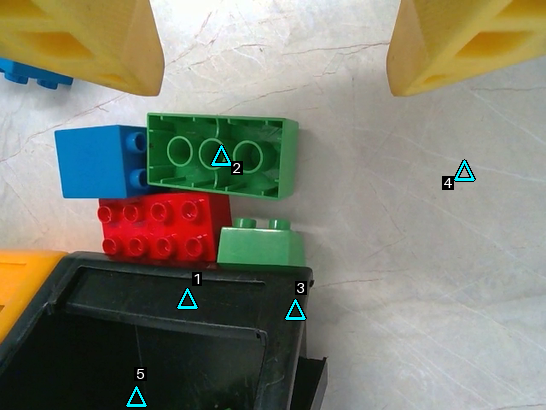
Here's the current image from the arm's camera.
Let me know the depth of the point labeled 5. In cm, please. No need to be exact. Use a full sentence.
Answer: Measured from the camera, the point labeled 5 is 19 cm away.
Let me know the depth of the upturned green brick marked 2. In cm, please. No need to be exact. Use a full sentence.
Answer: From where the picture was taken, the upturned green brick marked 2 is about 15 cm away.
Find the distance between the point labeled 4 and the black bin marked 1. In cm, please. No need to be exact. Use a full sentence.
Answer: The straight-line distance between the point labeled 4 and the black bin marked 1 is 12 cm.
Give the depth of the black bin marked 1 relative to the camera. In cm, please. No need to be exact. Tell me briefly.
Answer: The black bin marked 1 sits 13 cm from the camera.
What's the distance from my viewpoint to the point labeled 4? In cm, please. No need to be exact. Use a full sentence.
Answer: The camera sees the point labeled 4 at a depth of 13 cm.
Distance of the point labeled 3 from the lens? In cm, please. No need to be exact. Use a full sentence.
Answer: The point labeled 3 appears at a camera distance of 11 cm.
